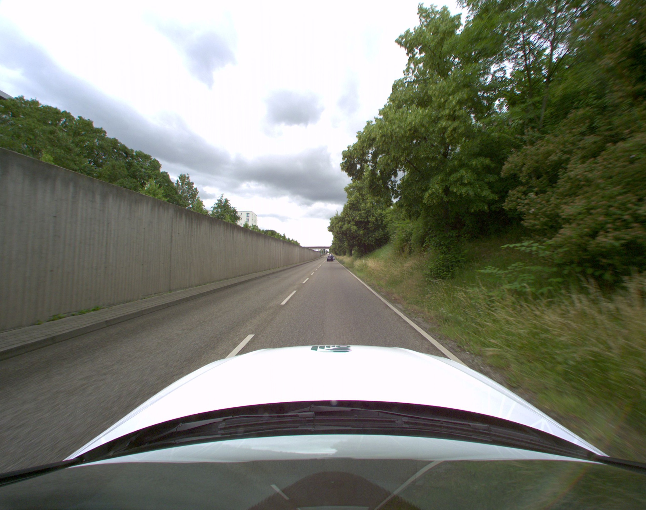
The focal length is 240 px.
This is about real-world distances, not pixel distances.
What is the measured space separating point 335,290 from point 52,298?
819 cm

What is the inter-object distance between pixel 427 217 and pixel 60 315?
13.8 metres

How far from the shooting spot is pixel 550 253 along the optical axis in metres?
4.09

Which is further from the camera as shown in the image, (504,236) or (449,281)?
(504,236)

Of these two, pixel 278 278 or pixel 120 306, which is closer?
pixel 120 306

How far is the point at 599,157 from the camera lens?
3551mm

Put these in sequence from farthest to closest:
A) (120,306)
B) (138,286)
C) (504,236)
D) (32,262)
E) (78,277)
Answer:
(504,236)
(138,286)
(120,306)
(78,277)
(32,262)

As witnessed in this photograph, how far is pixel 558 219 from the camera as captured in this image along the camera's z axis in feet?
14.0

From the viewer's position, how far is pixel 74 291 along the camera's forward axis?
5586 millimetres

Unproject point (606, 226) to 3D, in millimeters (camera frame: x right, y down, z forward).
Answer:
(3779, -360, 3278)

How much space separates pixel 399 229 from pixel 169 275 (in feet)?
49.0

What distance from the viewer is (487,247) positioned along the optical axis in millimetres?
8777

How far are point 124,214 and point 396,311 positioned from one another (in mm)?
8146

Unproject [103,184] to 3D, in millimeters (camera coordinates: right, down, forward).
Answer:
(-5874, -1794, 6322)

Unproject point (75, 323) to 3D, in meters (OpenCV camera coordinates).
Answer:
(-5.27, 1.44, 5.05)

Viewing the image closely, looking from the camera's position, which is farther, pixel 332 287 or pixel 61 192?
pixel 332 287

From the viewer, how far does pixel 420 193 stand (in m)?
7.59

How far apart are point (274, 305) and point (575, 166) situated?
23.6 ft

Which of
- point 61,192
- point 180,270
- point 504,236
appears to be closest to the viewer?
point 61,192

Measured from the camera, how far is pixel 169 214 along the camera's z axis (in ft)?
29.3

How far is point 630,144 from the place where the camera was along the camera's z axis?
310cm

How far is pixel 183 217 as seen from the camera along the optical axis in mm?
9806

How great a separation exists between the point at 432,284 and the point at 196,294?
338 inches
